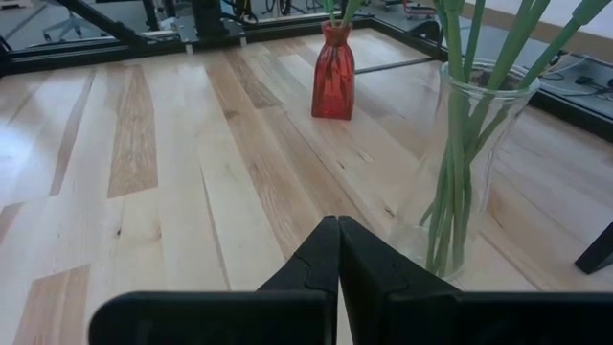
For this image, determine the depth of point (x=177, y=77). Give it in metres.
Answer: Point (x=177, y=77) sits about 0.515 m away.
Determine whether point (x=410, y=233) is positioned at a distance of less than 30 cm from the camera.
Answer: yep
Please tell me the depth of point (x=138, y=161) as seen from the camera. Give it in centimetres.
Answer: 33.6 cm or so.
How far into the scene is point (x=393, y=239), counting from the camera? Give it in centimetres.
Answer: 25.4 cm or so.
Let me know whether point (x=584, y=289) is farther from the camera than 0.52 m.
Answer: nope
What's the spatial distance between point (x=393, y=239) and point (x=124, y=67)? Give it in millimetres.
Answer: The distance is about 551 mm.
